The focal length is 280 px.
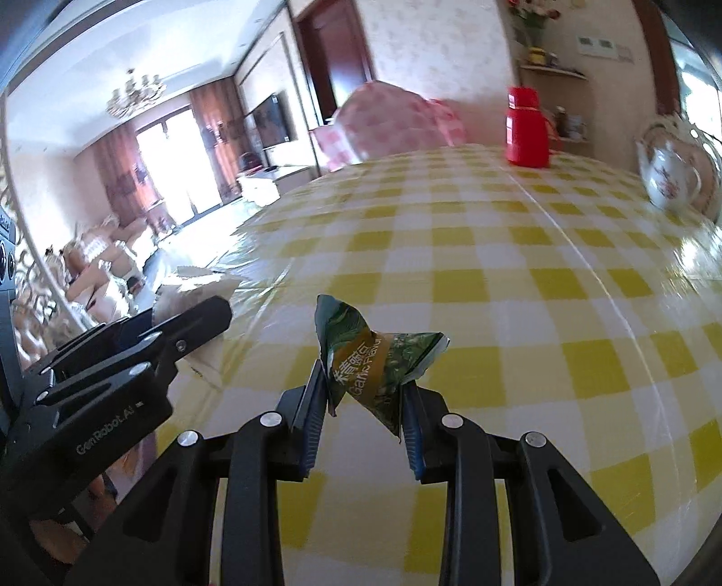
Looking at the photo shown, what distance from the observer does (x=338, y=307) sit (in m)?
0.114

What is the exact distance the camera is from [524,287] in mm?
253

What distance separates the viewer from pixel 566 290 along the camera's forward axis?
0.235 meters

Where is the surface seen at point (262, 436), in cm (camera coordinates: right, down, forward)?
(-2.7, 3.8, 6.6)

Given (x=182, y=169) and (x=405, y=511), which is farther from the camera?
(x=182, y=169)

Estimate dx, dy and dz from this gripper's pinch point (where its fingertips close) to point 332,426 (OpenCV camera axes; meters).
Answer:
(-0.022, 0.054, 0.053)

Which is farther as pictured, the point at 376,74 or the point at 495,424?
the point at 376,74

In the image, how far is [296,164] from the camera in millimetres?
3296

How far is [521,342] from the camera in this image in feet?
0.664

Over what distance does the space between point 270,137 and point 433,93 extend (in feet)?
9.914

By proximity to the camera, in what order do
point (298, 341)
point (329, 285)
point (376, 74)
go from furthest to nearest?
1. point (376, 74)
2. point (329, 285)
3. point (298, 341)

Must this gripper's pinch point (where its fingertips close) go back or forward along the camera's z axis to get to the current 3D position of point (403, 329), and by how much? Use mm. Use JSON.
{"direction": "forward", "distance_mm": 115}

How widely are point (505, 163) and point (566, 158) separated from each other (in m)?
0.312

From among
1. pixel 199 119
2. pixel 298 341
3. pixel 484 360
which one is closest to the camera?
pixel 484 360

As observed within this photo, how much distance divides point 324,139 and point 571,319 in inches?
53.37

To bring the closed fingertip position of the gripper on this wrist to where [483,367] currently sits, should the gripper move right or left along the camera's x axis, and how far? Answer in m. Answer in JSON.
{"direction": "right", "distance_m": 0.092}

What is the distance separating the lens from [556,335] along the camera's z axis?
19.7 cm

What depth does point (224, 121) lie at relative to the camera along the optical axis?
3923mm

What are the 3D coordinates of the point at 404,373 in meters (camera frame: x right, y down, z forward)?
(0.016, 0.027, 0.098)

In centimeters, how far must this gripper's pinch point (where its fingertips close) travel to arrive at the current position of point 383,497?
8.3

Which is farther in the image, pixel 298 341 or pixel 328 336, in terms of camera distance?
pixel 298 341

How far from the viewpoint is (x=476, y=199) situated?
0.458 meters

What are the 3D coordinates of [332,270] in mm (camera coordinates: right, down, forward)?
(-38, -37, 350)

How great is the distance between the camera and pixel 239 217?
3647mm

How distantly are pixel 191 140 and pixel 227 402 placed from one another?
556.5cm

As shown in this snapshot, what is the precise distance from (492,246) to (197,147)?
5545mm

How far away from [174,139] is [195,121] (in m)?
0.505
